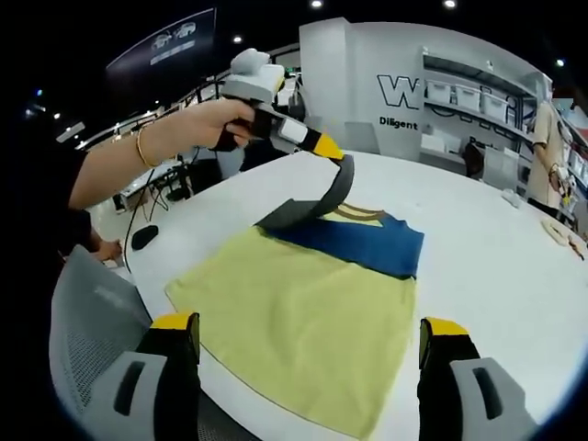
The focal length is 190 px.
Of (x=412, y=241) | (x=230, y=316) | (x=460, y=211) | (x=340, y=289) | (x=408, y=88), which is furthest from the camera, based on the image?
(x=408, y=88)

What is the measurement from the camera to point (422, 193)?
0.55 metres

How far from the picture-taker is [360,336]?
205 mm

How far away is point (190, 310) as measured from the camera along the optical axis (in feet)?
0.79

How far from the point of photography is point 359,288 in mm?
270

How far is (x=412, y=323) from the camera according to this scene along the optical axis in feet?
0.68

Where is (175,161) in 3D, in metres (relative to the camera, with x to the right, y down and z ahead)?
(-0.492, -0.263, 0.589)

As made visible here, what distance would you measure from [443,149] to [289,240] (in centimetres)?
202.6

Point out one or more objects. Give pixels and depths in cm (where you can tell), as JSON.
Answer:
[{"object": "grey mesh chair", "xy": [92, 340]}, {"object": "yellow template cloth", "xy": [303, 322], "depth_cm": 23.0}, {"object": "garment", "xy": [354, 241], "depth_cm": 35.9}, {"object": "white table", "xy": [496, 276]}]

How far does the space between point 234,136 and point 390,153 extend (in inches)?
102.50

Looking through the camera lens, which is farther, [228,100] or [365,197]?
[365,197]

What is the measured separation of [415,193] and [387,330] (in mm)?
495

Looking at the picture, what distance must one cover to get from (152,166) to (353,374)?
1.131 ft

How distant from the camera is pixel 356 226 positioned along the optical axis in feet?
1.31

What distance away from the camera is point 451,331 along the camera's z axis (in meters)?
0.07

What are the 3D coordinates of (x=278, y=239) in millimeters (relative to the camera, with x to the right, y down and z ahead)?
(-51, 19, 381)

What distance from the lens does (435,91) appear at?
48.48 inches

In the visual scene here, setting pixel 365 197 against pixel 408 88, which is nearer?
pixel 365 197
